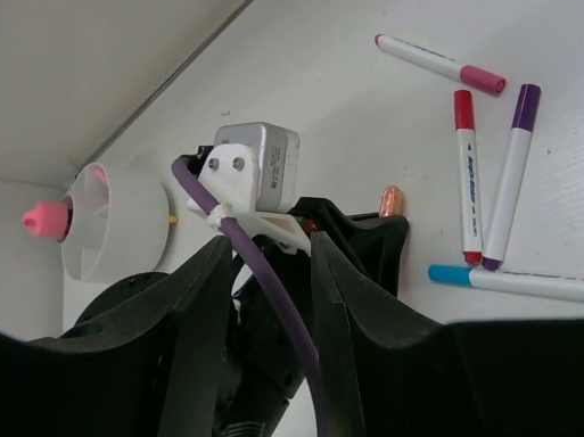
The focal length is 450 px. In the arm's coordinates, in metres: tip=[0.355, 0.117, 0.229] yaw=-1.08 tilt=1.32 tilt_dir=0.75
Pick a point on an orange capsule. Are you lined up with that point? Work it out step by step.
Orange capsule: at (392, 204)
Going straight down, the gripper lands at: (511, 287)
Gap right in the image ≈ -0.072 m
Gap up in the image ≈ 0.068 m
Image right, in the arm's axes = (cos(yaw), sin(yaw)) = (cos(-1.08), sin(-1.08)) = (0.471, -0.882)
Image up, in the arm's axes = (-sin(yaw), cos(yaw)) = (0.882, 0.471)
Move = gap right · image right + gap up · image up = -0.072 · (0.471, -0.882) + 0.068 · (0.882, 0.471) = (0.026, 0.096) m
Goal = tip + move = (0.355, 0.117) + (0.026, 0.096) = (0.381, 0.213) m
Distance to move = √(0.026² + 0.096²) = 0.099 m
Lined up (within 0.02 m)? 0.099 ≥ 0.02, so no
